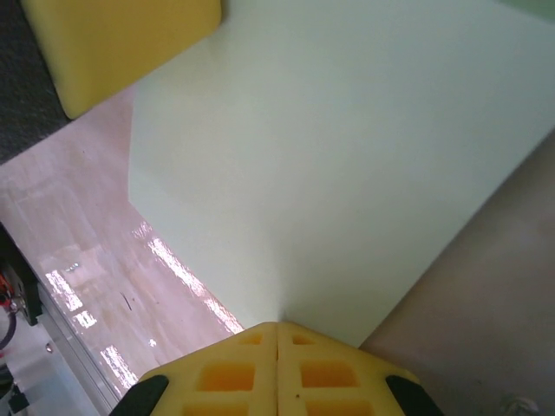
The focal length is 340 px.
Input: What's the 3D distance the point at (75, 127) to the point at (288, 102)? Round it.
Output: 11 centimeters
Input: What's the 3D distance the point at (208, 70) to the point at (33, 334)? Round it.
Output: 39 centimeters
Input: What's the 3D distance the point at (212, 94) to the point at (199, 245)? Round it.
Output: 5 centimeters
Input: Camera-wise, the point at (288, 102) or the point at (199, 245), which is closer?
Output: That would be the point at (288, 102).
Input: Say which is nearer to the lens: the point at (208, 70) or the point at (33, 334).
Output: The closer one is the point at (208, 70).
